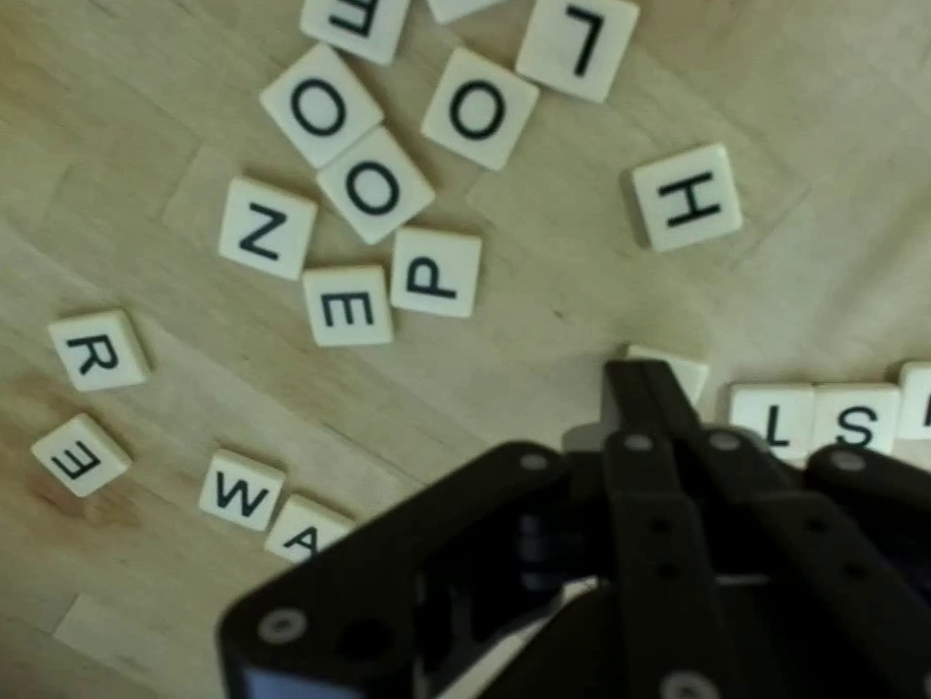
the tile at (481, 106) width (real) (metres): 0.02
sensor-to-tile at (481, 106) distance (metres): 0.15
